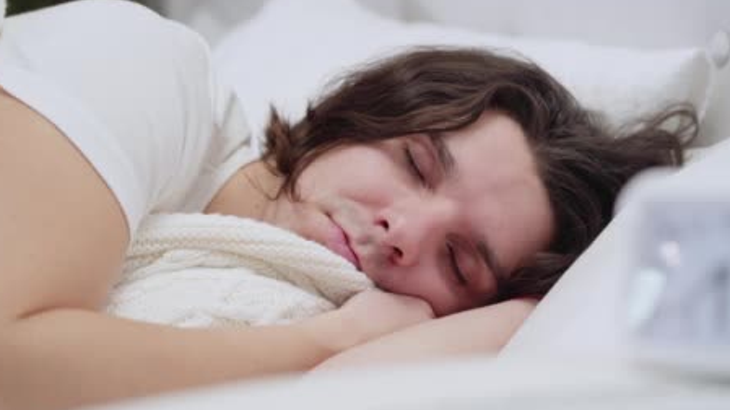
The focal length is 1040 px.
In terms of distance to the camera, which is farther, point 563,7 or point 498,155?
point 563,7

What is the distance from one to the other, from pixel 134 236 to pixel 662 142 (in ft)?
2.13

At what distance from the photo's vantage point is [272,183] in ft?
4.26

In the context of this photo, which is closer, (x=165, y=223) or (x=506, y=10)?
(x=165, y=223)

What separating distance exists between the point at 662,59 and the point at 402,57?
1.12 feet

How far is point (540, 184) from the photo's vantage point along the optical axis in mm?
1223

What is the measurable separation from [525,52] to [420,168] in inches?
15.7

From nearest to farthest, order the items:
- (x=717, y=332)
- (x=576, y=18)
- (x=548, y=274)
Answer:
1. (x=717, y=332)
2. (x=548, y=274)
3. (x=576, y=18)

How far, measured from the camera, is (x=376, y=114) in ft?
4.26

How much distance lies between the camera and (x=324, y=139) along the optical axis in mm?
1305

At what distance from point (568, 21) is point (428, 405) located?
4.20ft

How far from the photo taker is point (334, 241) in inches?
46.0

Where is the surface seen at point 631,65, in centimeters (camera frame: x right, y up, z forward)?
(35, 18, 136)

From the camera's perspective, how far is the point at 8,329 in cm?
80

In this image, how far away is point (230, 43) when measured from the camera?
193 centimetres

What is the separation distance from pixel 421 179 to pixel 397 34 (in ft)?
1.64

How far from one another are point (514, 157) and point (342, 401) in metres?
0.76

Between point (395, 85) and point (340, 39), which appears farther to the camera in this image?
point (340, 39)

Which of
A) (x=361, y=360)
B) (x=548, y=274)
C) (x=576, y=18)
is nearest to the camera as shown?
(x=361, y=360)

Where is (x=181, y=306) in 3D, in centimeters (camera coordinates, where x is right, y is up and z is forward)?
(-18, -10, 102)

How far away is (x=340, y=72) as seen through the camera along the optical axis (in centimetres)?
154

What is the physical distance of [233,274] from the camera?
1063mm

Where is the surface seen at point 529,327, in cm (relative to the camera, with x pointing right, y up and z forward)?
(14, -11, 89)
